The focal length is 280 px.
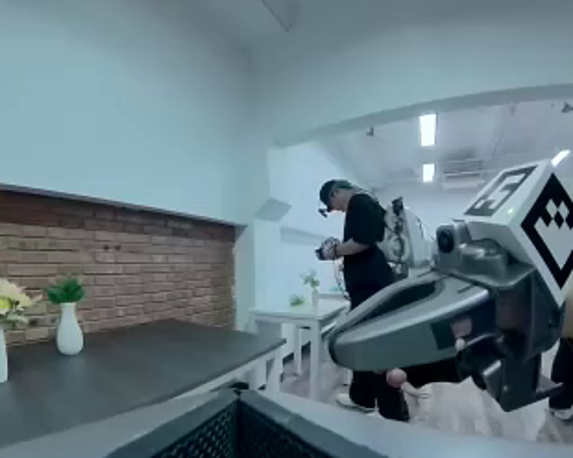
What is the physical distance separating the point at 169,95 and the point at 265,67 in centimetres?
116.0

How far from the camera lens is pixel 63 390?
21.04 inches

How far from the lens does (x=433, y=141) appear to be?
157.97 inches

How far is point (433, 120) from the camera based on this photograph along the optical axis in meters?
3.45

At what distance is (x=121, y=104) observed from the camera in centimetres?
130.2

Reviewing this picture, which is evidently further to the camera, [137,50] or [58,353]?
[137,50]

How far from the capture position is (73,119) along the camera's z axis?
1.05 meters

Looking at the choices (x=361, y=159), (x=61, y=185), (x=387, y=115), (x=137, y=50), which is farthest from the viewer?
(x=361, y=159)

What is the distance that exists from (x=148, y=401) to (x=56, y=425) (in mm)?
236

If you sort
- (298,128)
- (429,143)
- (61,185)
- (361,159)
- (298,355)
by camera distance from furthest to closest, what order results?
(361,159) > (429,143) > (298,355) > (298,128) > (61,185)

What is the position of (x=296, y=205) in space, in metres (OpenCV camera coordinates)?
(0.115, -0.260, 3.143)

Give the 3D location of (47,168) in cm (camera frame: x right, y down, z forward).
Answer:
(-100.4, -28.8, 92.8)

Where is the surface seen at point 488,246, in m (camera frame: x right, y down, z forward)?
(0.139, 0.009, 0.175)

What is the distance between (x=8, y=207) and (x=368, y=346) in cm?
142.6

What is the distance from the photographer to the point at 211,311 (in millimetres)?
1953

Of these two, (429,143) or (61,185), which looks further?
(429,143)

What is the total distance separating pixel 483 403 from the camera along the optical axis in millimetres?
1746

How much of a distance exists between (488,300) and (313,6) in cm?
297.6

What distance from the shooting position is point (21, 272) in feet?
2.87

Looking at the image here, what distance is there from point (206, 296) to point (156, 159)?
3.328ft

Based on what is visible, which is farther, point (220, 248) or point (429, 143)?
point (429, 143)

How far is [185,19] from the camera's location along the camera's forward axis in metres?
1.82

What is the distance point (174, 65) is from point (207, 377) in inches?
75.18
